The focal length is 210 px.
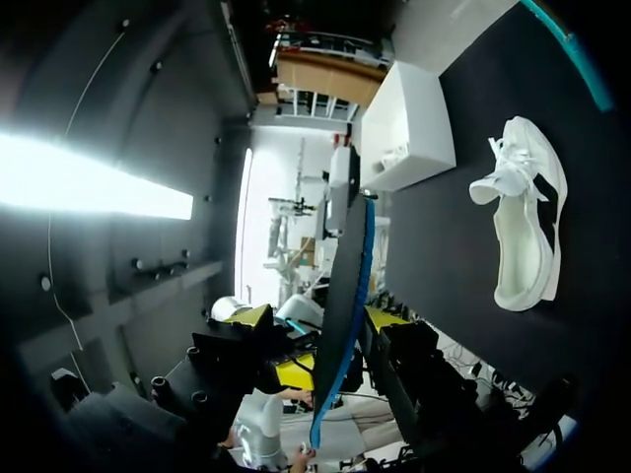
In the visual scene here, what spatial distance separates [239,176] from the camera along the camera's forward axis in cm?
482.9

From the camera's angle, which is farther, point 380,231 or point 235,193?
point 235,193

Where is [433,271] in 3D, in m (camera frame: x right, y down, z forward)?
(0.308, 0.104, 0.488)

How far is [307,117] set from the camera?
4.884 metres

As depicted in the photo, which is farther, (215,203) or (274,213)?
(215,203)

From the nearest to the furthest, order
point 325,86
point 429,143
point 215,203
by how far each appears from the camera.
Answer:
point 429,143 < point 325,86 < point 215,203

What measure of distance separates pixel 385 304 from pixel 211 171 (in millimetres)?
4516

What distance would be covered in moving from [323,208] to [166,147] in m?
2.698

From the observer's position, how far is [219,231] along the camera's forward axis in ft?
15.843

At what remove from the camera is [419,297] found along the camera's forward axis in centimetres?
53.6

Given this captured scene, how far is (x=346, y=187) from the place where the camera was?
66.70 inches

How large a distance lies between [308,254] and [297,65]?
11.860 ft

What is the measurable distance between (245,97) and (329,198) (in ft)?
12.753

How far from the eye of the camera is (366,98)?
3046 mm

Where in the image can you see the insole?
(345, 286)

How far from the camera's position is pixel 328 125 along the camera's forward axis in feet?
16.256

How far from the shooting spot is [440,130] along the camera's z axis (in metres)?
0.399

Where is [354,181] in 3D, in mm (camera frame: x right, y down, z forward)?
(296, -404, 1616)
